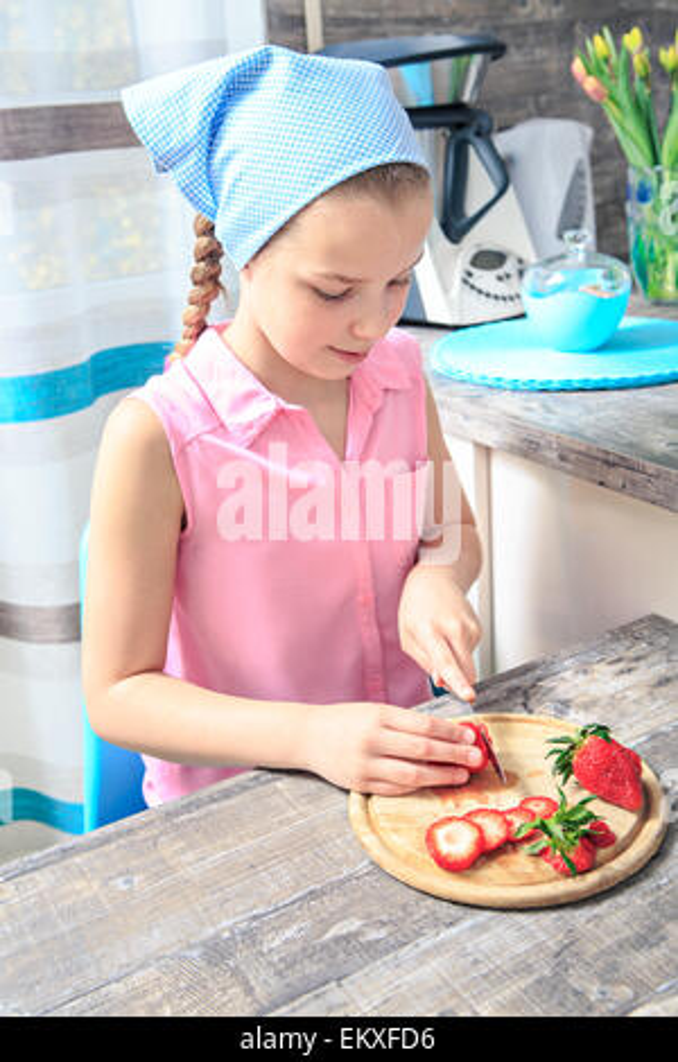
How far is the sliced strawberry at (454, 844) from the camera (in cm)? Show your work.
Edges: (425, 843), (484, 843)
Actual size ≈ 3.8 cm
Size in pixels = 484 − 425 = 59 px
Focal length ≈ 1070 px
Distance from the camera = focal length × actual size / size in pixels = 1070 × 3.8 / 59 = 68.9 cm
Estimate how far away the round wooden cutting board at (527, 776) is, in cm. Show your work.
Edges: (347, 811), (668, 811)
Actual size ≈ 21.5 cm
Size in pixels = 668 − 347 = 321 px
Distance from the camera = focal length × actual size / size in pixels = 1070 × 21.5 / 321 = 71.7 cm
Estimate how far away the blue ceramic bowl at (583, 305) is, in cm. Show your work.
Edges: (522, 298), (629, 298)
Actual size ≈ 14.1 cm
Size in pixels = 629 − 522 = 107 px
Distance from the camera = focal length × actual size / size in pixels = 1070 × 14.1 / 107 = 141.0 cm
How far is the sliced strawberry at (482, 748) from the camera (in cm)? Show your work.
Edges: (469, 721), (480, 773)
Actual size ≈ 4.0 cm
Size in pixels = √((480 − 469)² + (773 − 721)²) = 53 px
Distance from the camera = focal length × actual size / size in pixels = 1070 × 4.0 / 53 = 80.8 cm
